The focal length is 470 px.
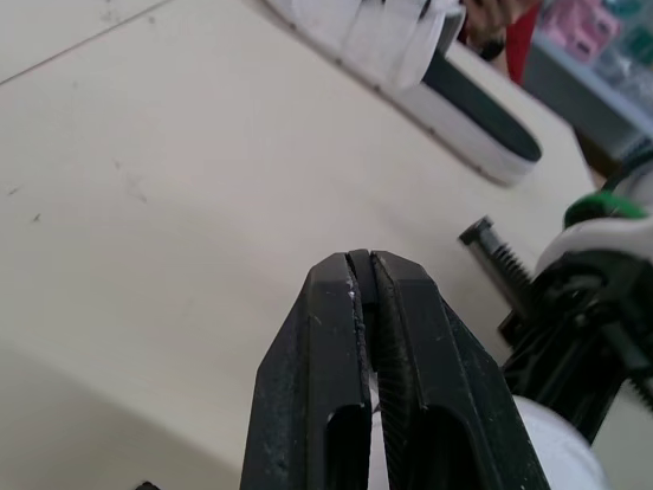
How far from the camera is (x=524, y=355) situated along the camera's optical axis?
0.168 m

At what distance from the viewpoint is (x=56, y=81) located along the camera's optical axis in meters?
0.172

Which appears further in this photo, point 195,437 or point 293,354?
point 195,437

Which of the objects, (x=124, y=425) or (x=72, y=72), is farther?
(x=72, y=72)

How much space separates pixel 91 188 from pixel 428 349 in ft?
0.427

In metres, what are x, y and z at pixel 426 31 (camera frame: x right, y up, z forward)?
(0.066, 0.141, 0.303)

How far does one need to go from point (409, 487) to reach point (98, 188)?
0.135m

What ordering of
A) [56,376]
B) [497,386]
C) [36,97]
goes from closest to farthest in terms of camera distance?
1. [497,386]
2. [56,376]
3. [36,97]

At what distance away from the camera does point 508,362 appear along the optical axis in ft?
0.564

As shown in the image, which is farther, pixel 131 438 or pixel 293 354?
pixel 131 438

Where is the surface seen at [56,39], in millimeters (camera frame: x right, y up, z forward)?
(-112, 85, 186)

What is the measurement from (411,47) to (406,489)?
0.294 m

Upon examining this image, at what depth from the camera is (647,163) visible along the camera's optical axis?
0.723 ft

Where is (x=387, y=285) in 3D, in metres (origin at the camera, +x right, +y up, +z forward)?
(0.010, -0.007, 0.079)

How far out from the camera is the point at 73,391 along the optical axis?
0.113m

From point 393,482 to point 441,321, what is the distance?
2.4 cm

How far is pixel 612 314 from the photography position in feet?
0.523

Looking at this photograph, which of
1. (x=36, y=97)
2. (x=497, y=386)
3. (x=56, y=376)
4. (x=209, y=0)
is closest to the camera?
(x=497, y=386)

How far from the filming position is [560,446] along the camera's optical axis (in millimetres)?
117

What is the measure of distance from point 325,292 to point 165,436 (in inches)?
2.81

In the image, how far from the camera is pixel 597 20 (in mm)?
1255

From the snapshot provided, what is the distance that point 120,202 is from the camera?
154 mm

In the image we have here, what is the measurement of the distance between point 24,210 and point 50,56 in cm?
8.0
